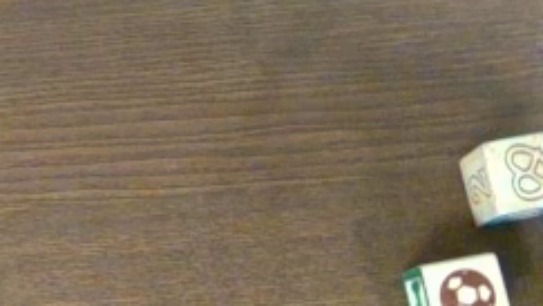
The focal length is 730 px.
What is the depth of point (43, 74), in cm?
33.9
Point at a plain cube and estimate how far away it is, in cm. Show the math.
Pixel: (515, 173)
Edges: (507, 140), (524, 218)
Apparent size = √((524 - 507)² + (218 - 140)²) = 80 px
Physical size ≈ 3.2 cm
Depth = focal length × physical size / apparent size = 730 × 3.2 / 80 = 29.2 cm
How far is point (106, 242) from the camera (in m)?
0.321
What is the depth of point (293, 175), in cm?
32.5
